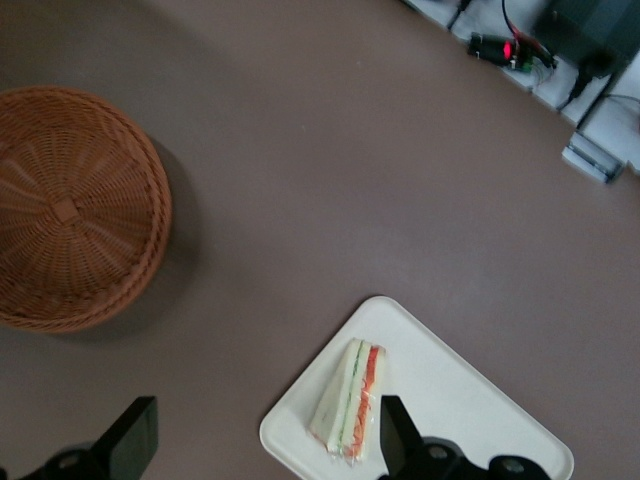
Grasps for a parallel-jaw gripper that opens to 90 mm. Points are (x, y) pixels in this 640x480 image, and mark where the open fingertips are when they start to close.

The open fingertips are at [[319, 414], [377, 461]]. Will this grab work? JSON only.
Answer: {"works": true}

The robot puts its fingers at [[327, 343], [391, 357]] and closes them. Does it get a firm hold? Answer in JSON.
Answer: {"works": false, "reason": "slips"}

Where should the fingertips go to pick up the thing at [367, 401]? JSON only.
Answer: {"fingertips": [[312, 438], [378, 406]]}

